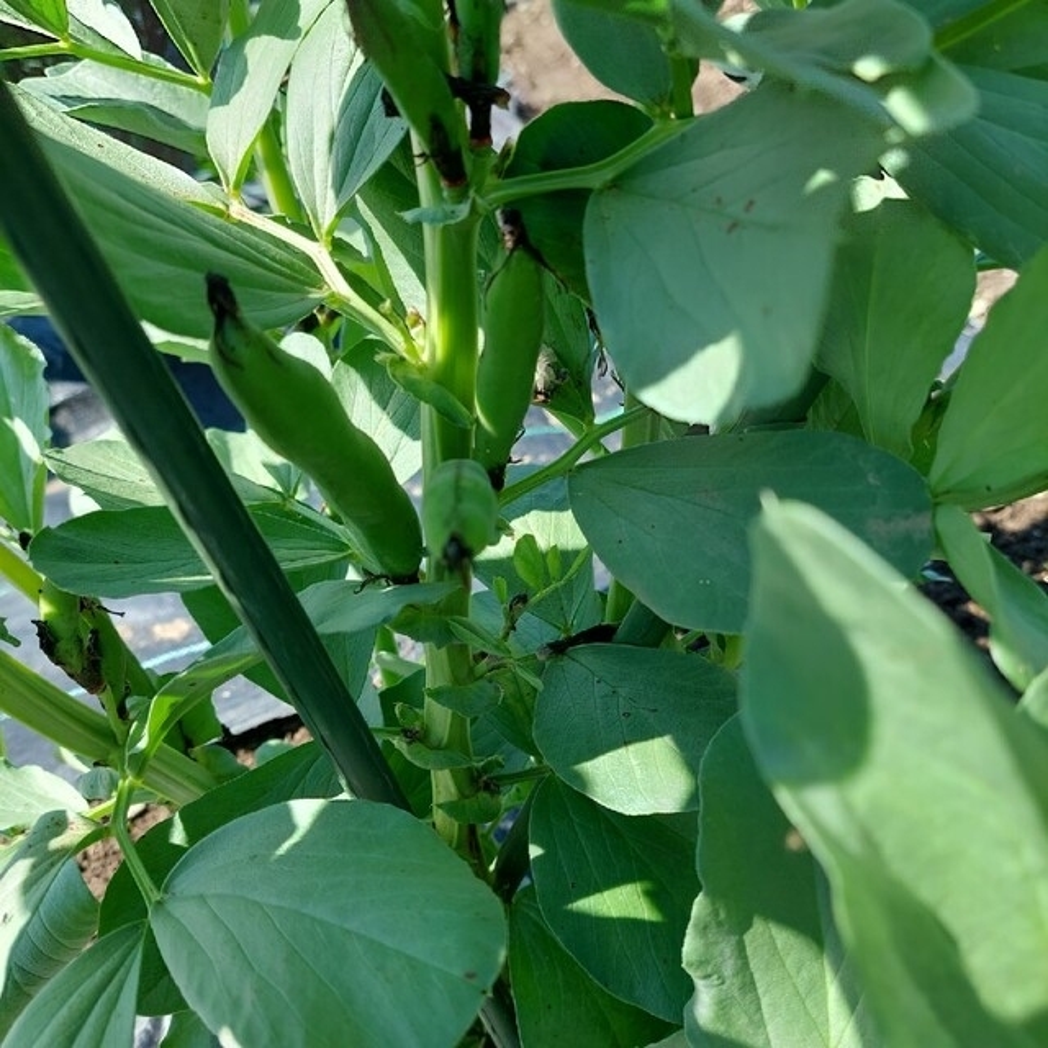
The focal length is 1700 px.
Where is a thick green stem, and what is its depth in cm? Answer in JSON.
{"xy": [442, 447], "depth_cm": 46.1}
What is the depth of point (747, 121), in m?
0.378
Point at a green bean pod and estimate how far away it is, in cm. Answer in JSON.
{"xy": [316, 438], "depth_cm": 40.6}
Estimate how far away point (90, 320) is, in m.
0.350
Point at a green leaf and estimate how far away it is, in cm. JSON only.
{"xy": [716, 506], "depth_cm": 44.0}
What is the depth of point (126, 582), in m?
0.510
